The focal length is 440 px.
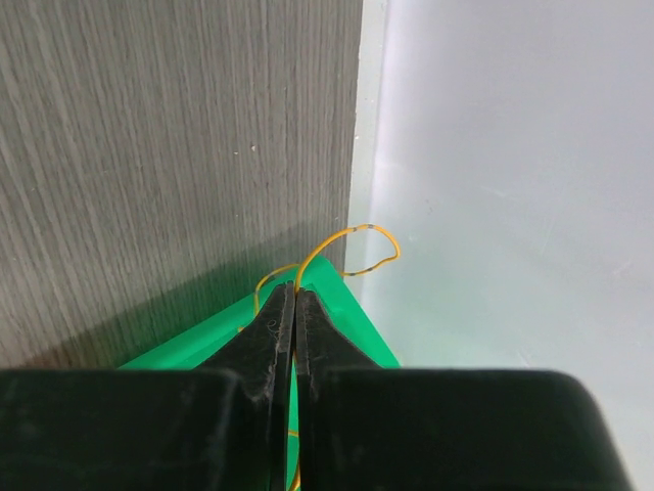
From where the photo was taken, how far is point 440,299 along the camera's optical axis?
0.283 metres

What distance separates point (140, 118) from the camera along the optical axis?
0.531 ft

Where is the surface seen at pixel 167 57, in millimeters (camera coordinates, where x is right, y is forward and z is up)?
(-59, 159, 69)

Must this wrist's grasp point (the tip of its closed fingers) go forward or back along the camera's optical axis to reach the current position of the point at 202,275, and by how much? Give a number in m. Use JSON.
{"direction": "forward", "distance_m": 0.063}

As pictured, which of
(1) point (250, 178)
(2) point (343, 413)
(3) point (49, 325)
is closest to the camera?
(2) point (343, 413)

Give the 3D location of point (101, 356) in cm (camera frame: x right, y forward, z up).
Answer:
(-10.1, 19.1, -5.0)

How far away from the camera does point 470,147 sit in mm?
234

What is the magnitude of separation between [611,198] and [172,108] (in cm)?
18.6

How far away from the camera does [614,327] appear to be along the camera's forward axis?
20.8 cm

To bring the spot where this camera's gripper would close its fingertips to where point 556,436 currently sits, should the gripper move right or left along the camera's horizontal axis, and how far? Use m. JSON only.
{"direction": "right", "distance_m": 0.028}

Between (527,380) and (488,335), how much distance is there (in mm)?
246

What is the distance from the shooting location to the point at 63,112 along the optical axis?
5.65 inches

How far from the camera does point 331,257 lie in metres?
0.273

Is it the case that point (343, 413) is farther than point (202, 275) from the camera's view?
No

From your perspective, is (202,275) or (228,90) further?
(202,275)

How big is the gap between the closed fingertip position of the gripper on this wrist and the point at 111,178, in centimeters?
8.4

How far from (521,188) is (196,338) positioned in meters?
0.168

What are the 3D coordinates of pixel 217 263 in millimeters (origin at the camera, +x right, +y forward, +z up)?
(-54, 214, -9)

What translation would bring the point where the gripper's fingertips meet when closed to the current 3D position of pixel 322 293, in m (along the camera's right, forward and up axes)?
(0.009, 0.064, -0.005)

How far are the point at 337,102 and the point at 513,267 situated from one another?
0.126m

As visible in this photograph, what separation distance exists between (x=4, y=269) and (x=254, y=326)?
0.357 ft

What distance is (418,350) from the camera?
31.4 cm

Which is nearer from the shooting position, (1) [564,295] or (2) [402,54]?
(1) [564,295]

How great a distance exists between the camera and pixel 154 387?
33mm

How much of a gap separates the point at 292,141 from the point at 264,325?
0.430 ft

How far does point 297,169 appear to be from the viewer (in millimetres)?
225

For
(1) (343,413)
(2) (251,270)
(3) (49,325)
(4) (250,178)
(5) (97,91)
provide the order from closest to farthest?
(1) (343,413), (5) (97,91), (3) (49,325), (4) (250,178), (2) (251,270)
